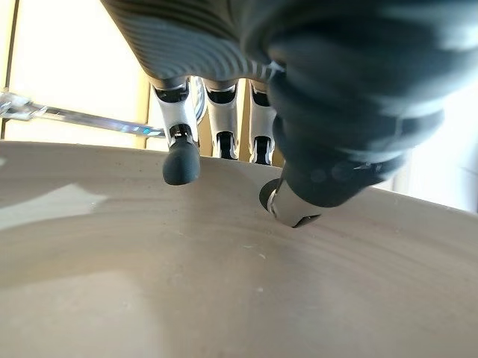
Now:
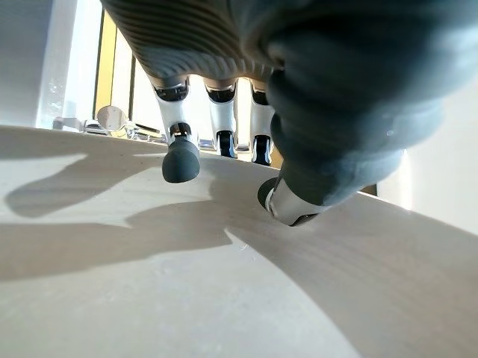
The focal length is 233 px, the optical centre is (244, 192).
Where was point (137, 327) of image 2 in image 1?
out of view
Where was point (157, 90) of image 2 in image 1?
on the gripper
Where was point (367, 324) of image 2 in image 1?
out of view
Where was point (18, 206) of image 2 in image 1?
out of view
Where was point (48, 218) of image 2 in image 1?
out of view
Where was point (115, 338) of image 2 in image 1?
out of view
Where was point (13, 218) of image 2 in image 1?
out of view
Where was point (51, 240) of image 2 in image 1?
out of view
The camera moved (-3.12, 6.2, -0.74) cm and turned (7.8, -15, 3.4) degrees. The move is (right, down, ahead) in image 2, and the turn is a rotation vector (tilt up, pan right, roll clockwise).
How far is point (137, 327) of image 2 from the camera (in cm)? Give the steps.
Same point in image 1: out of view, so can't triangulate
Estimated depth ≈ 9.8 cm
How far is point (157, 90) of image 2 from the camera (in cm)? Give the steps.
Same point in image 1: it moves with the camera, so can't triangulate
Estimated depth ≈ 13.1 cm
